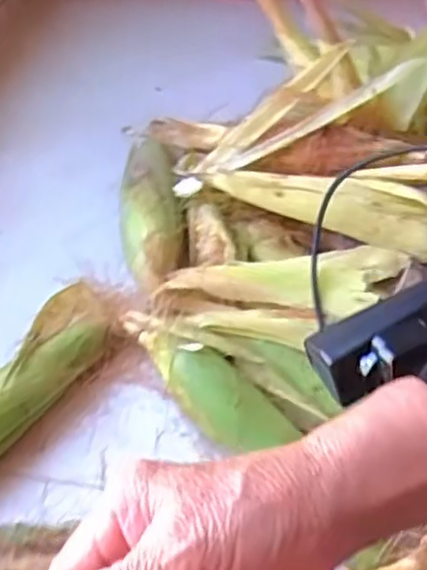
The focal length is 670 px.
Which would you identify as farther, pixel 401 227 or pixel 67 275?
pixel 67 275

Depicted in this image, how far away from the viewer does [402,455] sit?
0.828 ft

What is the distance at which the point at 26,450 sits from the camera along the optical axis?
20.47 inches

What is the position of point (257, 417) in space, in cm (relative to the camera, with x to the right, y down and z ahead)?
(3.2, 9.5, 48.9)

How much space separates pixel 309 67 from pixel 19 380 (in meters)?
0.369

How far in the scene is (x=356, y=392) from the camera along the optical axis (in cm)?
30.4

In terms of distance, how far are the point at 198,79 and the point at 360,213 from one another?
0.585m

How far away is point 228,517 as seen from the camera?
0.763 feet

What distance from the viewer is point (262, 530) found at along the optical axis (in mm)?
234

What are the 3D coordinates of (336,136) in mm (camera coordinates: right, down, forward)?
(109, -132, 590)

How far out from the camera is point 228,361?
514 millimetres

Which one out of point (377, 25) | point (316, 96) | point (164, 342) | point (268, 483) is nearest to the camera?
point (268, 483)

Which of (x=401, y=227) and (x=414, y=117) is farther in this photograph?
(x=414, y=117)

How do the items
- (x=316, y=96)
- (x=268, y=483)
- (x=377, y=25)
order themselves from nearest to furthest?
(x=268, y=483) → (x=316, y=96) → (x=377, y=25)

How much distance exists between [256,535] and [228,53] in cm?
91.8

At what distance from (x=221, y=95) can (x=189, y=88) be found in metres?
0.054

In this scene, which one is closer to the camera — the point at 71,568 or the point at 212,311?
the point at 71,568

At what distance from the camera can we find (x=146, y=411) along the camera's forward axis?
538 millimetres

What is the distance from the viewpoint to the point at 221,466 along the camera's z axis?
0.254 metres

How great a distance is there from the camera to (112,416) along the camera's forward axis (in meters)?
0.535

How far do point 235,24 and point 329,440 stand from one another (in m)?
0.879

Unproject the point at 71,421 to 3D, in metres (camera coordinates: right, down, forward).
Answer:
(-0.110, 0.106, 0.532)

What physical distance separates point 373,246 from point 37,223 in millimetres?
322
